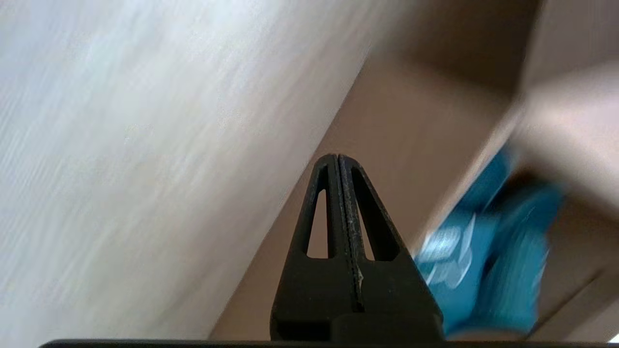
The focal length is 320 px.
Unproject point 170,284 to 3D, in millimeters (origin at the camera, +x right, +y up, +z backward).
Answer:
(-124, -96, -280)

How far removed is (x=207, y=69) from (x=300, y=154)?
98 millimetres

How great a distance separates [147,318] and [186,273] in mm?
63

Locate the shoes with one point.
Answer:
(483, 270)

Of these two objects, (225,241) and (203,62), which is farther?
(225,241)

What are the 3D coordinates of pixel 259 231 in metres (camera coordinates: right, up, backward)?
(-0.045, -0.049, -0.287)

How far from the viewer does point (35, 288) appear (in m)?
0.241

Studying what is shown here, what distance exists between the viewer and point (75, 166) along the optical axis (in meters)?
0.205

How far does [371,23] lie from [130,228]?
237mm

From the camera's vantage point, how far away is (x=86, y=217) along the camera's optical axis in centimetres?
22.5

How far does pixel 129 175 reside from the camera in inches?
8.63

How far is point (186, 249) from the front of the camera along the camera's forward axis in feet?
0.875

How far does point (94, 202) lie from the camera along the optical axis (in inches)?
8.71

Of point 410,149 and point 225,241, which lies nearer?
point 410,149

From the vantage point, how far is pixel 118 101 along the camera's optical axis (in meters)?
0.193

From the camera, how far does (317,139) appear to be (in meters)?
0.260

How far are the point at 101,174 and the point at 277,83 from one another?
137 millimetres

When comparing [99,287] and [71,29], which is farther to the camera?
[99,287]
